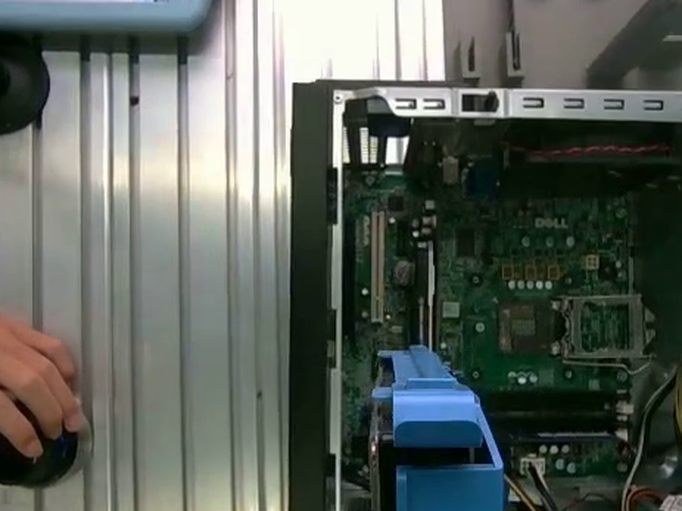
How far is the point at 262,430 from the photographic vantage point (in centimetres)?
47.4

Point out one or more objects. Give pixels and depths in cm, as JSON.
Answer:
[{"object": "blue bracket", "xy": [438, 495], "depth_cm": 11.0}, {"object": "motherboard", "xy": [508, 309], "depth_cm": 45.2}]

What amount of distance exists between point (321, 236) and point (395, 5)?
0.948ft

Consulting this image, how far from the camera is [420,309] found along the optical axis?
0.39 metres

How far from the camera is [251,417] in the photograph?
47.4cm

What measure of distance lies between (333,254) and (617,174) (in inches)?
7.38

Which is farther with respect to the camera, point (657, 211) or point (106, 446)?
point (106, 446)

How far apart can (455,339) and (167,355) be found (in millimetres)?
235

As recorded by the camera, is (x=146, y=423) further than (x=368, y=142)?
Yes

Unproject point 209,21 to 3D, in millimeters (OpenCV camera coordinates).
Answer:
(-109, -196, 516)

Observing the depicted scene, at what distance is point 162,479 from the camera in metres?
0.47

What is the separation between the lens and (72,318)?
492mm

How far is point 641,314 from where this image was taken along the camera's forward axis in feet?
1.39

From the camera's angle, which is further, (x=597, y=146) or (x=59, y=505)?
(x=59, y=505)

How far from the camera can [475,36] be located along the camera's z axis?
1.615ft

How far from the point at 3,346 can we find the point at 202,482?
0.18m

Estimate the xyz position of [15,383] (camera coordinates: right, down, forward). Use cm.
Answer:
(-22.6, 9.0, 41.7)

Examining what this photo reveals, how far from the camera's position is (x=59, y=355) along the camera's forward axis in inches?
18.17
